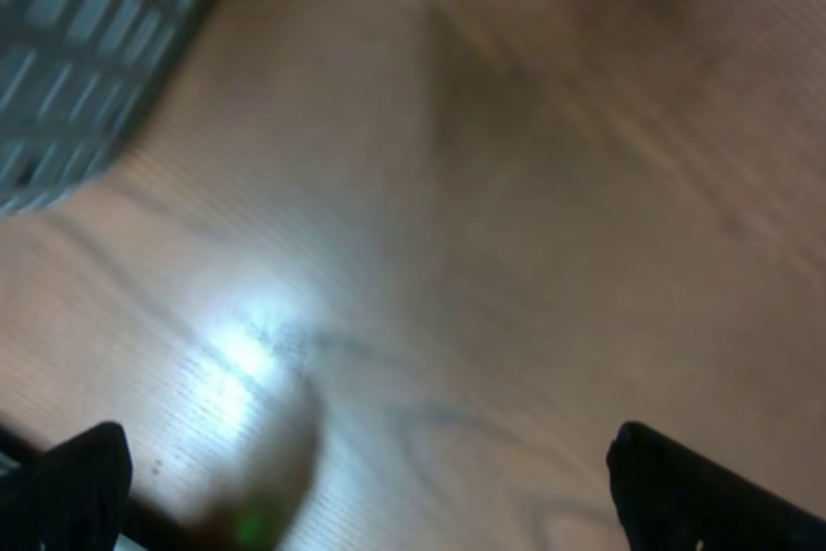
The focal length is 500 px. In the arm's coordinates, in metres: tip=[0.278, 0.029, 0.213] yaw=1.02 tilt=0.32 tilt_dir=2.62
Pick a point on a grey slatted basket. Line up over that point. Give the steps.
Grey slatted basket: at (16, 81)
Spot straight below the gripper: (366, 281)
Offset right in the image ≈ -0.125 m
Offset up in the image ≈ 0.090 m
Image right, in the arm's axes = (cos(yaw), sin(yaw)) = (cos(1.02), sin(1.02)) = (0.523, 0.852)
Image up, in the arm's axes = (-sin(yaw), cos(yaw)) = (-0.852, 0.523)
Move = offset right · image right + offset up · image up = -0.125 · (0.523, 0.852) + 0.090 · (-0.852, 0.523) = (-0.142, -0.059) m
Target = tip + move = (0.278, 0.029) + (-0.142, -0.059) = (0.136, -0.030) m
Distance to move = √((-0.142)² + (-0.059)²) = 0.154 m
Lined up before moving (within 0.02 m)? 0.154 ≥ 0.02, so no
